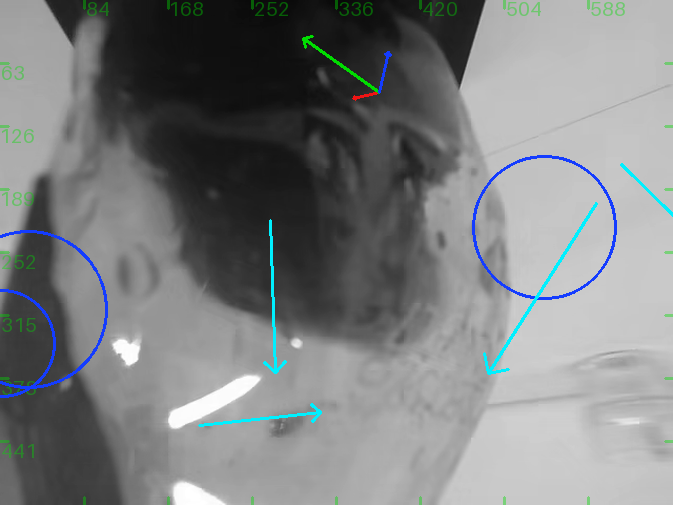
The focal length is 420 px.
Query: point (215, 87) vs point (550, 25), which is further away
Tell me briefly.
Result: Between point (215, 87) and point (550, 25), the one lying at greater depth is point (550, 25).
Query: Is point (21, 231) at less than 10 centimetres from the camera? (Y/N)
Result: N.
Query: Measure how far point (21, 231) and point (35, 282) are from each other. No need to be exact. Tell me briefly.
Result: The distance of point (21, 231) from point (35, 282) is about 7 centimetres.
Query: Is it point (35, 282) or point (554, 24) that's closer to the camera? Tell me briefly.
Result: Comparing point (35, 282) and point (554, 24), the smaller distance from the camera belongs to point (554, 24).
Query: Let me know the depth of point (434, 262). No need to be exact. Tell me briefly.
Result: In camera coordinates, point (434, 262) has a depth of 14 centimetres.
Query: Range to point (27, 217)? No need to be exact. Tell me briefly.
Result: Along the camera's viewing axis, point (27, 217) is 20 centimetres out.
